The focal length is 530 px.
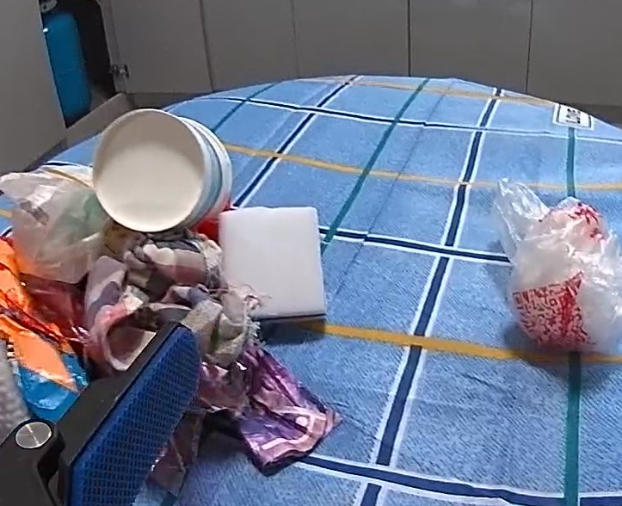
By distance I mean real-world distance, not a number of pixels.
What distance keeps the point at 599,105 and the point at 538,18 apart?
407mm

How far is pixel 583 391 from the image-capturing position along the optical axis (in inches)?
8.29

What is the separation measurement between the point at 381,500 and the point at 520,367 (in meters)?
0.092

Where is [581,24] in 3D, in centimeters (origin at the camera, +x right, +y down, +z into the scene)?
(90.8, -76.6, 151.1)

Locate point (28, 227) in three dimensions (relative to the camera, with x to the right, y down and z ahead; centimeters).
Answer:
(-11.3, -0.6, 19.0)

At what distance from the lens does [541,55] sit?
5.338 feet

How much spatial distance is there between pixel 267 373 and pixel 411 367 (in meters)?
0.067

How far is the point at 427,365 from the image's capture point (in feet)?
0.808

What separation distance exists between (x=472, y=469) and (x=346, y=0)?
5.907ft

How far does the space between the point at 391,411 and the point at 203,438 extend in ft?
0.276

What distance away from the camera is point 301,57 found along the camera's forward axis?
1902mm

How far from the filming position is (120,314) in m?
0.171

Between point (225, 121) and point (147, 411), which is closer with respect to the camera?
point (147, 411)

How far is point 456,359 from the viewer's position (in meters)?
0.246

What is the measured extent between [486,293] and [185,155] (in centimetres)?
17.3

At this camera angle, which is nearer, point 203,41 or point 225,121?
point 225,121

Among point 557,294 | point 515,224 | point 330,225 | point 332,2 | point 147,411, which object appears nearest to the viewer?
point 147,411

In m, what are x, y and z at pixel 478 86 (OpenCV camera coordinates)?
(0.168, -0.168, 0.499)

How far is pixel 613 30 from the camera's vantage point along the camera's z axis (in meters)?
1.485

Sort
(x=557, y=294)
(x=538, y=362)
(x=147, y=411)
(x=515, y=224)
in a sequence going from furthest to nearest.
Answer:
(x=515, y=224) > (x=538, y=362) > (x=557, y=294) > (x=147, y=411)

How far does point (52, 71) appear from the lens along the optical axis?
1.823 metres

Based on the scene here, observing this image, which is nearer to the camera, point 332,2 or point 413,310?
point 413,310

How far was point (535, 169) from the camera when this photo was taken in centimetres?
36.7
